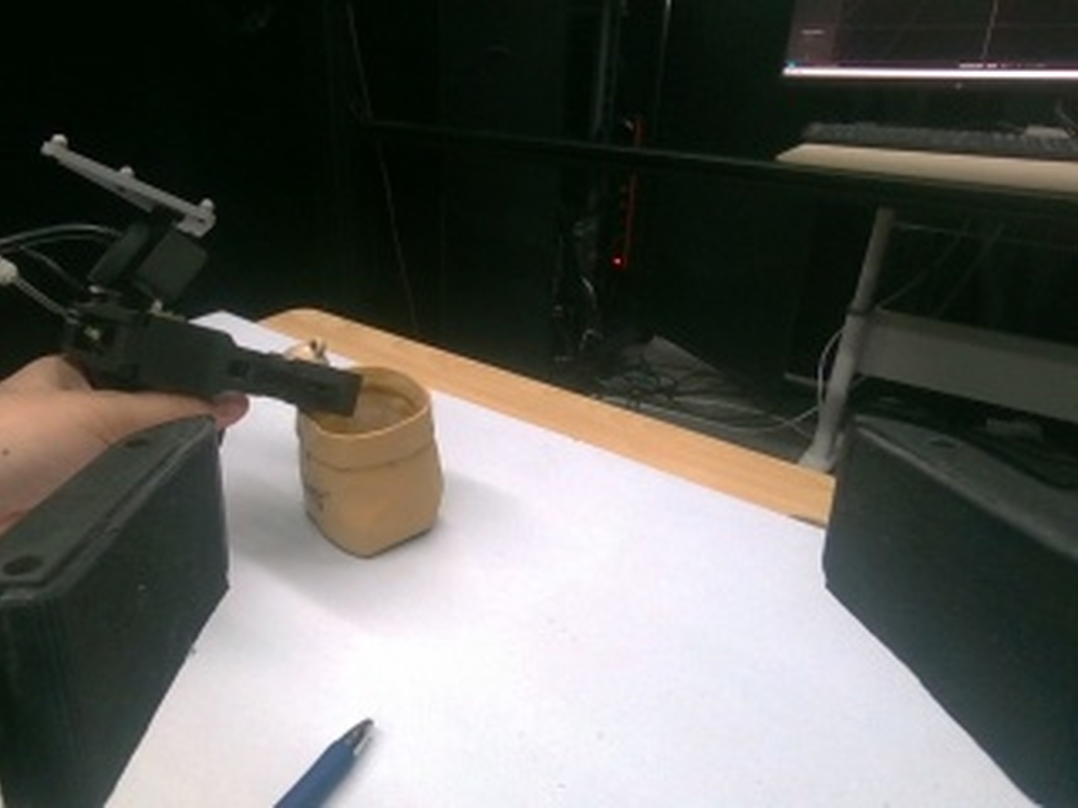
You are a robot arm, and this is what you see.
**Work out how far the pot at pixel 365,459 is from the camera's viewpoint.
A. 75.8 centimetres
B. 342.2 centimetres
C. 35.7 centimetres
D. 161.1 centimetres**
C

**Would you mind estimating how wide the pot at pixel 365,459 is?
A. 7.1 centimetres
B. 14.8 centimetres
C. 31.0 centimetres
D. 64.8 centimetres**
A

